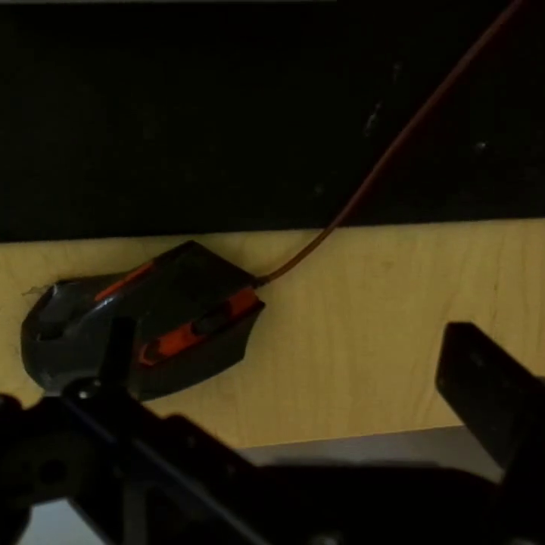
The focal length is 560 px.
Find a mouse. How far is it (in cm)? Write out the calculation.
Position in the image: (186, 296)
Endpoints: (24, 365), (256, 294)
Apparent span = √((256 - 24)² + (365 - 294)²) = 243 px
Physical span ≈ 11.4 cm
Distance from the camera = focal length · physical span / apparent span = 560 · 11.4 / 243 = 26.3 cm
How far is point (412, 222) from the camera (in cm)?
25.9
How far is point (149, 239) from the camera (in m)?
0.260
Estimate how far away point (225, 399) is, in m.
0.302
